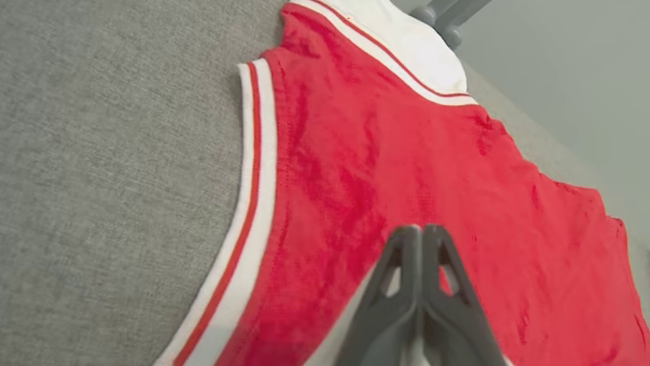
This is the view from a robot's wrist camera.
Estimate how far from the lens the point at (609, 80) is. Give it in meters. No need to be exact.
about 0.76 m
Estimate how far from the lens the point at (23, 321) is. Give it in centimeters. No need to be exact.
about 14 cm
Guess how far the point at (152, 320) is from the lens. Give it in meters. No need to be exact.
about 0.16 m
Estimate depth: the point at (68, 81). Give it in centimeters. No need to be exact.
about 18 cm
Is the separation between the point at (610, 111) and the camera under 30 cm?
nope
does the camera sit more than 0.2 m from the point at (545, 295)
yep
